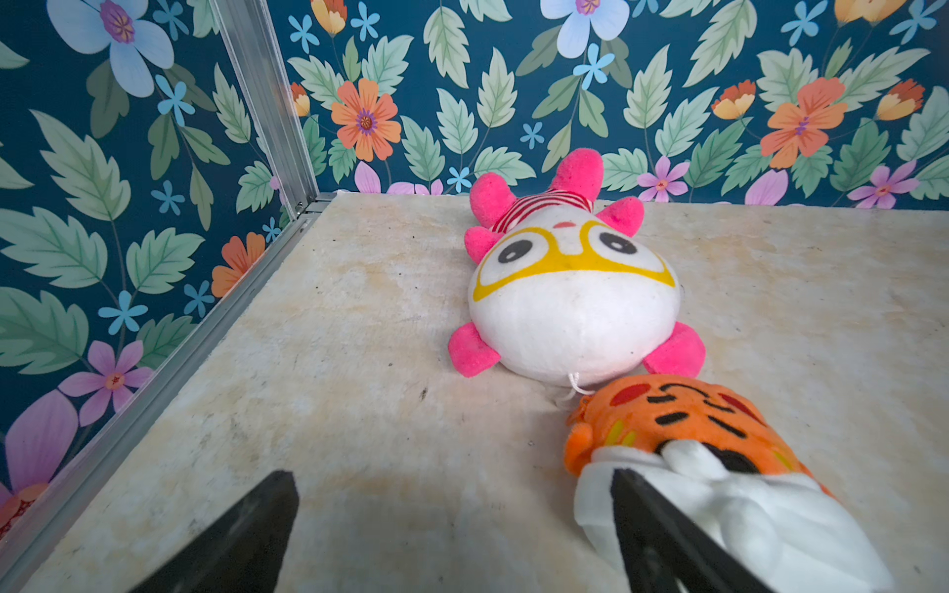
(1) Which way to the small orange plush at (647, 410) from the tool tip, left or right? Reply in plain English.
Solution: Going by the photo, right.
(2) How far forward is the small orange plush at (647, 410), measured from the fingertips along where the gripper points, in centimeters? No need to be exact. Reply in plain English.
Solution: Approx. 5 cm.
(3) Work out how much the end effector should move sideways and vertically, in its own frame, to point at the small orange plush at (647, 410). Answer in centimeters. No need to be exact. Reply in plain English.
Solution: Move 8 cm right and 2 cm down.
